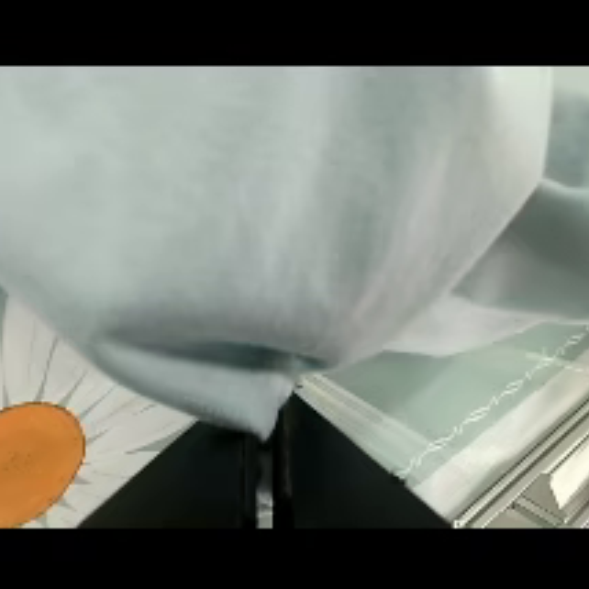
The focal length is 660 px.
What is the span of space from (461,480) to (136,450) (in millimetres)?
244

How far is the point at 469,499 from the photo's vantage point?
403mm

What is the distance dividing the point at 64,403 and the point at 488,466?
0.300m

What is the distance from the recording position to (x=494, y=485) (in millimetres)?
421

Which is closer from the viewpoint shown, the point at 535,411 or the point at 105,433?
the point at 105,433

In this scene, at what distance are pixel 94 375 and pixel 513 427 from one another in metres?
0.301

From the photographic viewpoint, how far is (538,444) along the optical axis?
0.443 metres

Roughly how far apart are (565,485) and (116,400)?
0.433m

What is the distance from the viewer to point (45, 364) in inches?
6.50

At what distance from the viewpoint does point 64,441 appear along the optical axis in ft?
0.580

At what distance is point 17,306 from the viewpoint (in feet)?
0.507

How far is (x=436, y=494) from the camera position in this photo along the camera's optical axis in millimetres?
367

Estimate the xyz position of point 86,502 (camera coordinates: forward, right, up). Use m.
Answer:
(0.190, -0.061, -0.061)

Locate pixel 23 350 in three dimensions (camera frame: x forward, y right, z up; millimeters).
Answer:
(160, -66, -14)

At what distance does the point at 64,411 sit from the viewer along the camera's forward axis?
0.174 meters

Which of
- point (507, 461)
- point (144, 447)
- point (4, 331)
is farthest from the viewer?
point (507, 461)

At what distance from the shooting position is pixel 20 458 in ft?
0.555

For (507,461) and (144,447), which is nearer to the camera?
(144,447)

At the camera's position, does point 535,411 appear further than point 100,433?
Yes

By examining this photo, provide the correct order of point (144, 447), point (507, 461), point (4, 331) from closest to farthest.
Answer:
point (4, 331), point (144, 447), point (507, 461)

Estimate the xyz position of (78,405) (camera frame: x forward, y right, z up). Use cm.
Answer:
(17.6, -5.8, -3.0)
